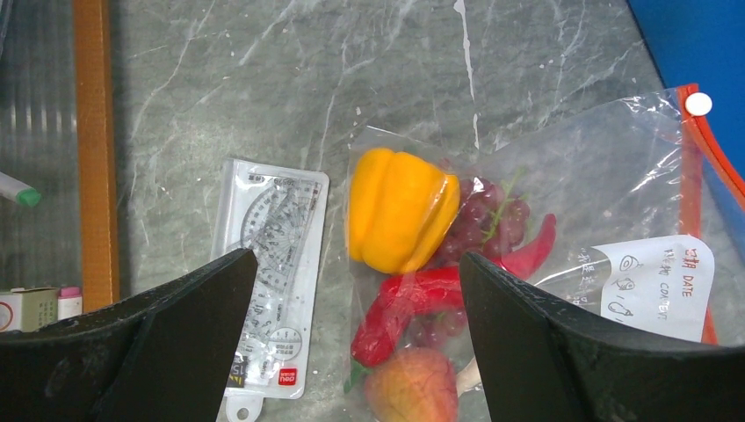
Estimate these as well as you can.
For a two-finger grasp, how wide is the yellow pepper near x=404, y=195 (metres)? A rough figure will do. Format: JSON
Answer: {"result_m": 0.07}
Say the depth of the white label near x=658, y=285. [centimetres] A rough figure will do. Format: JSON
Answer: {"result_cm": 22}
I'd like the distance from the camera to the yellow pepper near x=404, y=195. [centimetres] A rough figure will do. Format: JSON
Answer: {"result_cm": 23}
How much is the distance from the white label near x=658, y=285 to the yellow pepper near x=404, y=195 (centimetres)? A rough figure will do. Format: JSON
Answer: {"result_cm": 16}
